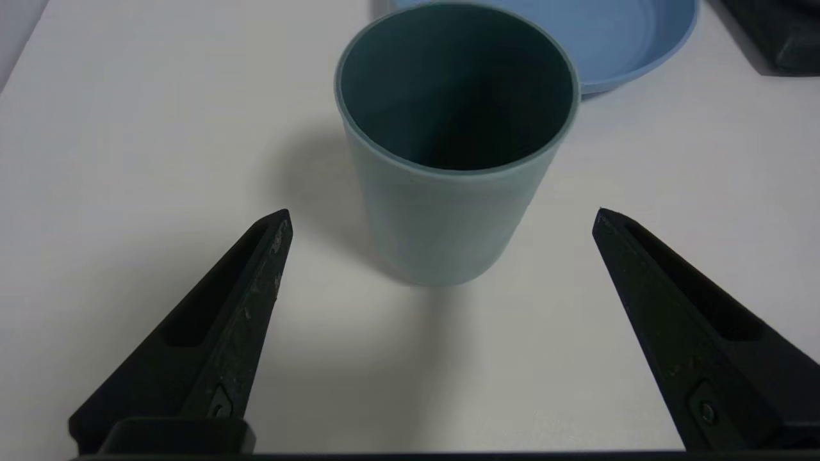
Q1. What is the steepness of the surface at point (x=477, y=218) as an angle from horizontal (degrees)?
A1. 86

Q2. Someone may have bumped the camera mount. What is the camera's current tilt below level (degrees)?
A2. 62

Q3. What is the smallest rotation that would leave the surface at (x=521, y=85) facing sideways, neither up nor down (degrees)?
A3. 1

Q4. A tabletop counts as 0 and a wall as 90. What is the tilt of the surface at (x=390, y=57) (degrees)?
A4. 89

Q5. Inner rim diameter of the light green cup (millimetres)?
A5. 68

